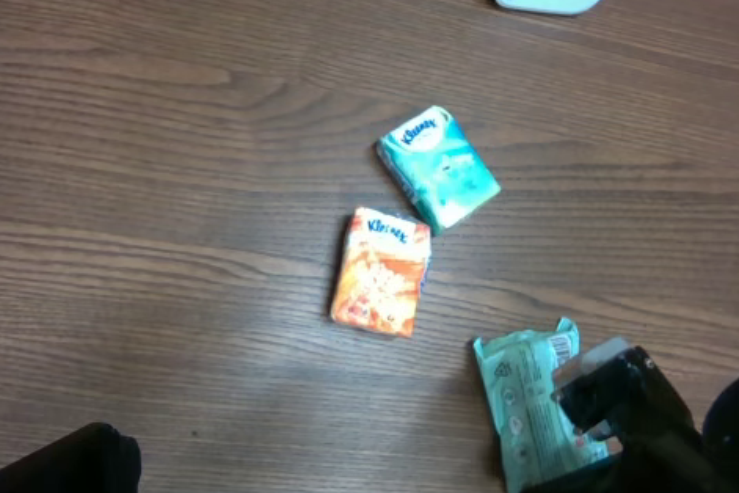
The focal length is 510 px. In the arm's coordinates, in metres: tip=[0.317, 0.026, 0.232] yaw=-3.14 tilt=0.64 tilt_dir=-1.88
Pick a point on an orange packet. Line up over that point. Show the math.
Orange packet: at (386, 256)
Where the gripper would land: (287, 383)
Offset right in the image: about 0.056 m
Offset up in the image: about 0.079 m
Image right, in the arm's axes = (cos(yaw), sin(yaw)) = (cos(-3.14), sin(-3.14)) = (-1.000, -0.002)
Image up, in the arm's axes = (-sin(yaw), cos(yaw)) = (0.002, -1.000)
Move = offset right * image right + offset up * image up = 0.056 * (-1.000, -0.002) + 0.079 * (0.002, -1.000) = (-0.056, -0.079) m
Target = tip + move = (0.317, 0.026) + (-0.056, -0.079) = (0.261, -0.053) m
Length of the move = sqrt((-0.056)^2 + (-0.079)^2) = 0.097 m
Lined up already (within 0.02 m)? 0.097 >= 0.02, so no
